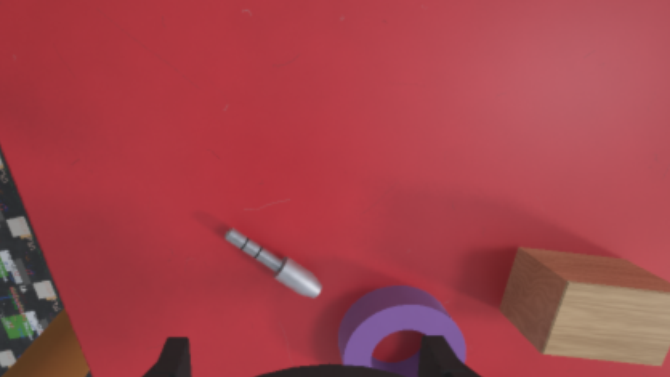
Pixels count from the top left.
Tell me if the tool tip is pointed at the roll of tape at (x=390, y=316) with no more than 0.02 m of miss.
No.

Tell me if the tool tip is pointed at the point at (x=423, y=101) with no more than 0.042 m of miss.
No.

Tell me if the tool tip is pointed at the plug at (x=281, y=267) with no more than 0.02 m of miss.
Yes.

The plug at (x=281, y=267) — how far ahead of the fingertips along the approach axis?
6.2 cm.

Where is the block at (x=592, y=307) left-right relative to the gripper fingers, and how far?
11.9 cm to the right.

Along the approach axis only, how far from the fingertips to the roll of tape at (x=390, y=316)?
5.2 cm.

